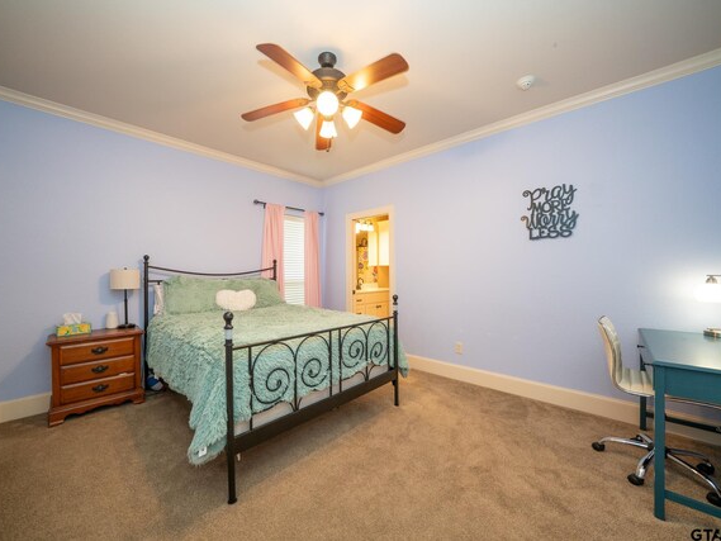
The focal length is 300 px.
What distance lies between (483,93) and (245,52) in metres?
2.03

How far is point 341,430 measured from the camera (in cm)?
249

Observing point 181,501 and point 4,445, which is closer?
point 181,501

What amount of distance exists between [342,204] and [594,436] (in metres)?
4.11

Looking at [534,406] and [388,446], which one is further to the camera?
[534,406]

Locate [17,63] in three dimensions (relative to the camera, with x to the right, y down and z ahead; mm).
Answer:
(-2647, -1590, 2230)

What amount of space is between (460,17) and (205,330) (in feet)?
9.35

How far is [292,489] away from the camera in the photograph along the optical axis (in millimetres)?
1819

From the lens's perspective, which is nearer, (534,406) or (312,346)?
(312,346)

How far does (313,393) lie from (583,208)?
292cm

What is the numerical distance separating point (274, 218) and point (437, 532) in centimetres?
407

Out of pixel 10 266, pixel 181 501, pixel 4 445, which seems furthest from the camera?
pixel 10 266

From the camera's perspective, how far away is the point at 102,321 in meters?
3.08

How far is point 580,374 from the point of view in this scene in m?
2.91

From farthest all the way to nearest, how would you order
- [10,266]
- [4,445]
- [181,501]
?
[10,266]
[4,445]
[181,501]

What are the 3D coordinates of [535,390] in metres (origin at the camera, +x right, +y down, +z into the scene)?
(1.76, 1.22, 3.15)

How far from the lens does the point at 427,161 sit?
4.00 m

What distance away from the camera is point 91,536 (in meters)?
1.45

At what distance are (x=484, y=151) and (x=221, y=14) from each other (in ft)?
9.24

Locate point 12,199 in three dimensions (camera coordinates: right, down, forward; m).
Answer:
(-3.14, -0.64, 2.60)

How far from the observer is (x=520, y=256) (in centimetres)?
328

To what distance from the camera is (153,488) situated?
5.91 ft

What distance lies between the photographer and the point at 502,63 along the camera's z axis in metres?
2.39
